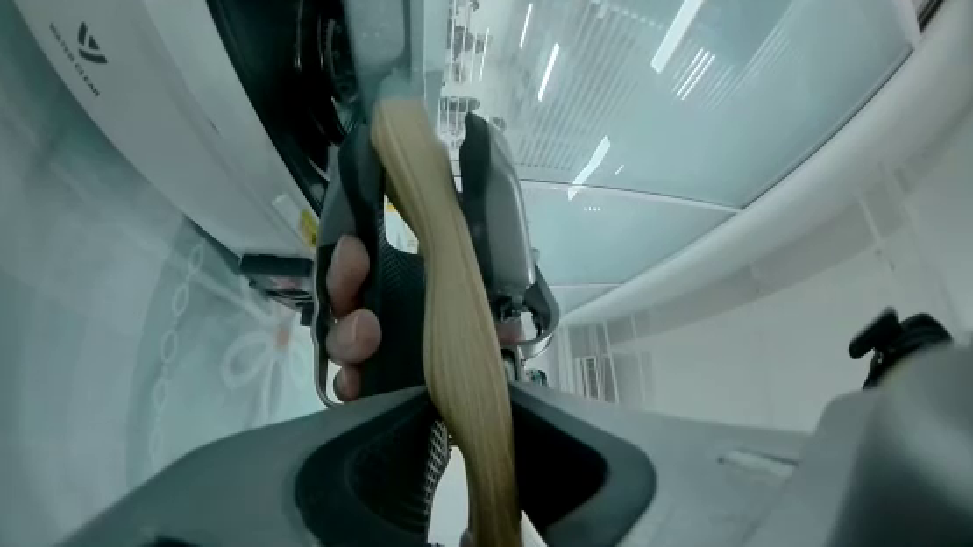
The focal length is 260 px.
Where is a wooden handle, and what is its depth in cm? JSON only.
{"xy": [463, 372], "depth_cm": 8.3}
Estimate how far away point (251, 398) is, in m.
0.151
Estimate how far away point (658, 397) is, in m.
2.362
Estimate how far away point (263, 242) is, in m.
0.117
